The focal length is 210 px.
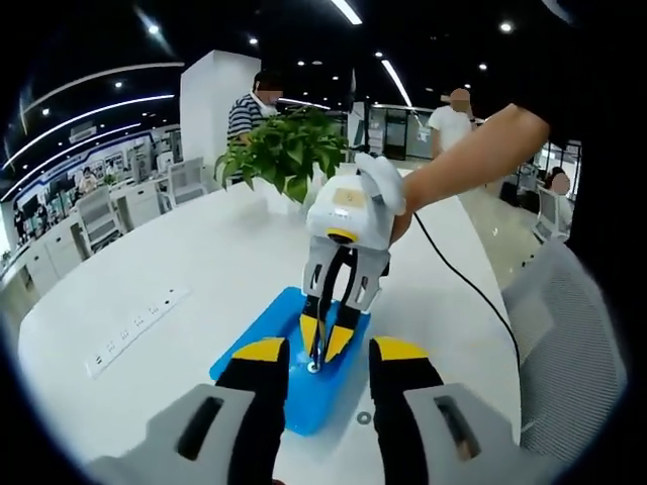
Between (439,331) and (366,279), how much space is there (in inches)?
6.74

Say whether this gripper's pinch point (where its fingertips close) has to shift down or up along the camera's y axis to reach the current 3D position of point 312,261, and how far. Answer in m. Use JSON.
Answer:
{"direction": "up", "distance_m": 0.040}

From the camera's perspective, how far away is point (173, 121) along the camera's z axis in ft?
11.984

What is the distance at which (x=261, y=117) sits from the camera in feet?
3.718

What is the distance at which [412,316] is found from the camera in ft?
0.990

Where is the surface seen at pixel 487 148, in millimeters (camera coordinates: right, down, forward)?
(187, -112, 180)

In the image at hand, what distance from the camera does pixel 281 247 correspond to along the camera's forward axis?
0.494 meters

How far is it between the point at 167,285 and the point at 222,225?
11.62 inches

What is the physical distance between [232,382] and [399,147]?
21.683ft

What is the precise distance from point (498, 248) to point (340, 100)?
5.046 m

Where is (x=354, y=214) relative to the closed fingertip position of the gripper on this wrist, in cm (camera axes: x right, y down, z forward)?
(1.5, -8.0, 3.9)

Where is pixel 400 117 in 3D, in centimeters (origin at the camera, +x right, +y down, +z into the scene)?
(209.8, -364.6, 517.2)

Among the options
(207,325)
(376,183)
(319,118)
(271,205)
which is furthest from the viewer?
(271,205)

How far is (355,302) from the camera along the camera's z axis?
8.04 inches

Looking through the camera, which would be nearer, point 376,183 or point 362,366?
point 376,183

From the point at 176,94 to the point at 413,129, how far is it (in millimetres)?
6277

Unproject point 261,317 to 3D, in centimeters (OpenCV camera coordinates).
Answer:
(-8.0, 8.9, 23.8)

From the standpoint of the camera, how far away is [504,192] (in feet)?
12.340

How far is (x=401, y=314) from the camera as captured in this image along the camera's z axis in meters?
0.307

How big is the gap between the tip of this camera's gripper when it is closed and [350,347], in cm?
11.7

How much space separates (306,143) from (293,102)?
559.4cm

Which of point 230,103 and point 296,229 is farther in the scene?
point 230,103

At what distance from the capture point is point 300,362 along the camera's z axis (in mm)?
235

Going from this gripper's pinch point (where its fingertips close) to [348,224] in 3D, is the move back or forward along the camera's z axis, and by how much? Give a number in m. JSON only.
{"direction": "forward", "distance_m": 0.041}

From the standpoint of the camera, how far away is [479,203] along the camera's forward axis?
364.8cm

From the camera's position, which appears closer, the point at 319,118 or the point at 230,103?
the point at 319,118

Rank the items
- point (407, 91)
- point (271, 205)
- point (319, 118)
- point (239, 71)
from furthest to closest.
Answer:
point (407, 91) > point (239, 71) > point (271, 205) > point (319, 118)
